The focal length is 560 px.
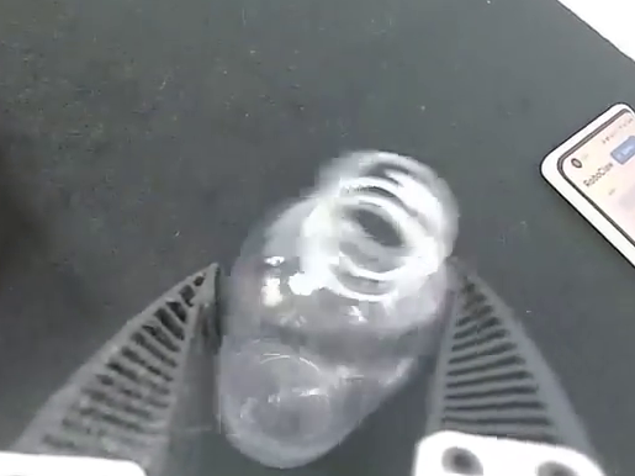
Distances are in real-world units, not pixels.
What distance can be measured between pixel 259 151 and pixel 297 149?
0.016m

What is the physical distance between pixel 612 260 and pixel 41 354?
0.715ft

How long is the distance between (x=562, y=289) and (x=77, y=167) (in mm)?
189

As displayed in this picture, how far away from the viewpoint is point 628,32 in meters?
0.330

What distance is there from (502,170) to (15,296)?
0.197m

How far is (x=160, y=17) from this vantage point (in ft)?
0.778

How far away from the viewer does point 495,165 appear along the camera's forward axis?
0.819 ft

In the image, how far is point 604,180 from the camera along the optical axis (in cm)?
25.7

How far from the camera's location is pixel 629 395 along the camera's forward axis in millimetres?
211

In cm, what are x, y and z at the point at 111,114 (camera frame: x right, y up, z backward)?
(-7.8, 4.7, -20.8)

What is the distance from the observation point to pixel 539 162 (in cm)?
25.9

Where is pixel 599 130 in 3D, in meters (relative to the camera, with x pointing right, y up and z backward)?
(0.136, 0.052, -0.276)

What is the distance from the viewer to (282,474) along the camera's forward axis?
0.165 meters

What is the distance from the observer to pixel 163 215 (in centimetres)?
19.3

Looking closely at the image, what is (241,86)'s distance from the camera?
23.0 cm

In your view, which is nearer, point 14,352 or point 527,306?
point 14,352

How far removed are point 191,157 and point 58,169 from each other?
46 millimetres

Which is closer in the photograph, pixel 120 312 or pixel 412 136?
pixel 120 312

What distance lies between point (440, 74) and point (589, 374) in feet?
0.476

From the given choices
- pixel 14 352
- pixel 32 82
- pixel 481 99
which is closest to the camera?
pixel 14 352

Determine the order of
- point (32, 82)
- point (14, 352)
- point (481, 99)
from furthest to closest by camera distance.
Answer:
point (481, 99), point (32, 82), point (14, 352)

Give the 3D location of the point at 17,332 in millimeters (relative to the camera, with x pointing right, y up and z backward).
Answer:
(-88, -28, -163)

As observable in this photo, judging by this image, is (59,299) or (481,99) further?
(481,99)
